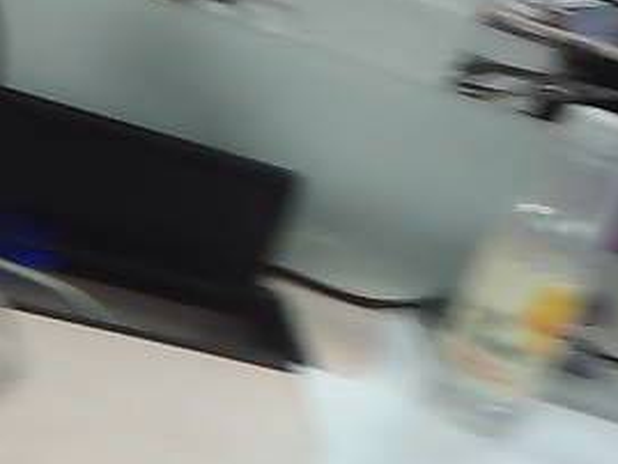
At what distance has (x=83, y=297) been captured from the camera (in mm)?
615

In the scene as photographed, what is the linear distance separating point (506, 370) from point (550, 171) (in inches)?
4.83

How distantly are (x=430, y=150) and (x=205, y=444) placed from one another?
0.326 m

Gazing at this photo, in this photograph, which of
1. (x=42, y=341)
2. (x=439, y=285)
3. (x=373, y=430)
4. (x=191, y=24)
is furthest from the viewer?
(x=439, y=285)

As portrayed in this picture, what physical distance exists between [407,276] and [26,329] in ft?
1.112

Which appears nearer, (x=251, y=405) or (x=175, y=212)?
(x=251, y=405)

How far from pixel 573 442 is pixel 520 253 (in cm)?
14.5

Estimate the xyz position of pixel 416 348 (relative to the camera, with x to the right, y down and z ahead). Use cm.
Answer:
(7.5, 8.1, 74.0)

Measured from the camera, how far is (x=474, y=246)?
0.810 meters

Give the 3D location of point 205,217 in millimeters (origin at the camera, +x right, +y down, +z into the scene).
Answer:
(-70, -10, 698)

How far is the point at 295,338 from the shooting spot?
2.219 ft

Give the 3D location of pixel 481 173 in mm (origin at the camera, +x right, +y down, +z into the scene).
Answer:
(128, -44, 784)

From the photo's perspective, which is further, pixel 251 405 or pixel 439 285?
pixel 439 285

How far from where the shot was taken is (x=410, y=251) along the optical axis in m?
0.800

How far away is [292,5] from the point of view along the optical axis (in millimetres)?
846

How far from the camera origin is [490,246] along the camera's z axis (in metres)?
0.651

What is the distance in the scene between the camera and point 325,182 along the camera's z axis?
0.761 m

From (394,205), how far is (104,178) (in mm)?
226

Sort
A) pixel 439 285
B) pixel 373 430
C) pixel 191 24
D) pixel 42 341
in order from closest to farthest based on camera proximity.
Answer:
pixel 42 341, pixel 373 430, pixel 191 24, pixel 439 285

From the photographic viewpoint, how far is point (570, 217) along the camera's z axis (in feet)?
2.046

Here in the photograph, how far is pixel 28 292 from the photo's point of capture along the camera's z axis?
59.6 cm

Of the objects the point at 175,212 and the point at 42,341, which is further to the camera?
the point at 175,212

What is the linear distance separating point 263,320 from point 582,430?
224 millimetres
